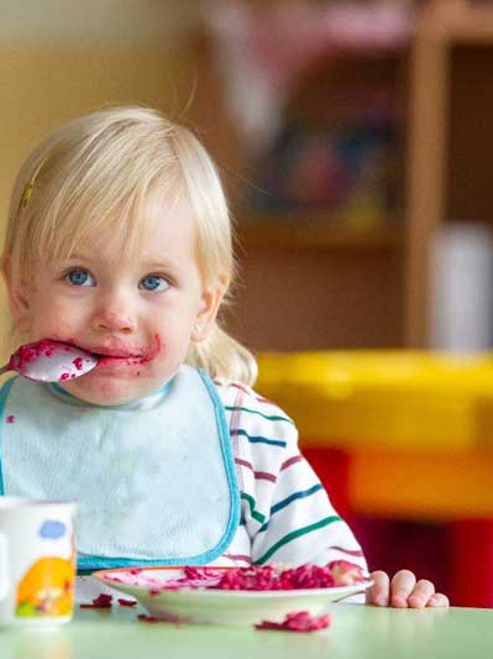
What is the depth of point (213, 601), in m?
1.647
